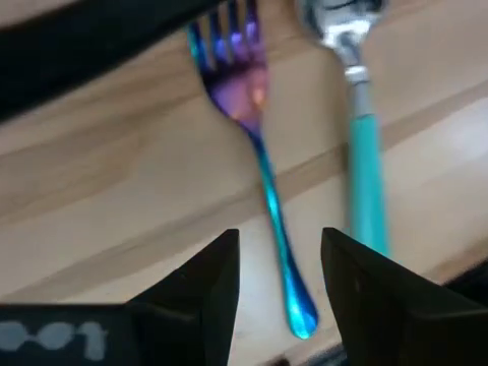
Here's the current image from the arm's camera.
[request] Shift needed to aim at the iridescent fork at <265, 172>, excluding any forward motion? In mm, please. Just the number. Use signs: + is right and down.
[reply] [-5, -13]
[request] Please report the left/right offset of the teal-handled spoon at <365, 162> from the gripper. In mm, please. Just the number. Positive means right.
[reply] +40
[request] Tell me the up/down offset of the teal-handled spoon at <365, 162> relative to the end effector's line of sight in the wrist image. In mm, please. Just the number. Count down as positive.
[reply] -15
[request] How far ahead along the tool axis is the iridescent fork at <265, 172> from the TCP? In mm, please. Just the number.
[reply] 39
